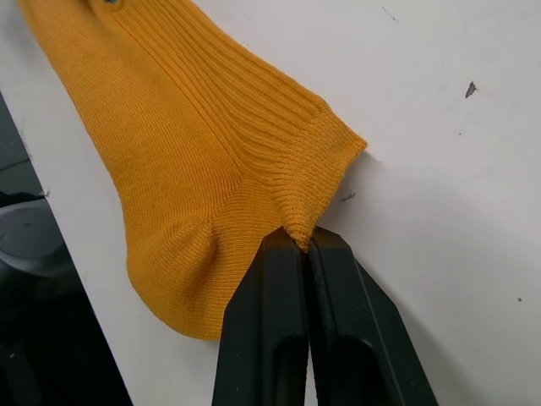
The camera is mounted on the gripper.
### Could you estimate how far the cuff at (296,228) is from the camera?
roughly 8.6 centimetres

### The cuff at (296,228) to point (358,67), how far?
roughly 7.9 centimetres

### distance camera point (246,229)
roughly 10.7 centimetres

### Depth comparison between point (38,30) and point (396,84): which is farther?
point (38,30)

